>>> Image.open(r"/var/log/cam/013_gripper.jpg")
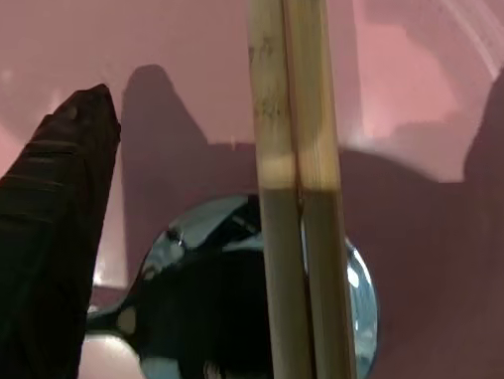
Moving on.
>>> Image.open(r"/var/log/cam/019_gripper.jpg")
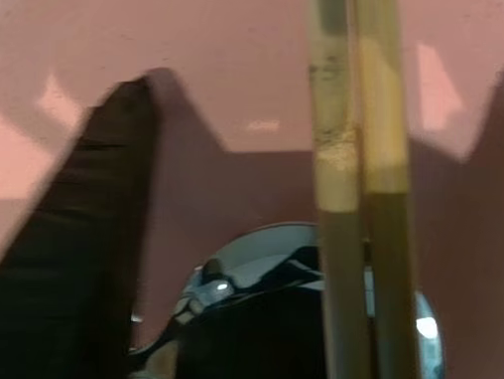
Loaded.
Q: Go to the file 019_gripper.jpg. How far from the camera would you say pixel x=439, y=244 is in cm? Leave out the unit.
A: 13.7
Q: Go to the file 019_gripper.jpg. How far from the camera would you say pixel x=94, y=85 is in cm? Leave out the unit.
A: 13.4
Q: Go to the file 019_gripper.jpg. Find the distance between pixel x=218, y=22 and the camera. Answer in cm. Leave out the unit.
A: 13.2
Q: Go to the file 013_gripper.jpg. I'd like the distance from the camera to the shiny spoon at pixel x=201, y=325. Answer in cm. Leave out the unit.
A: 13.1
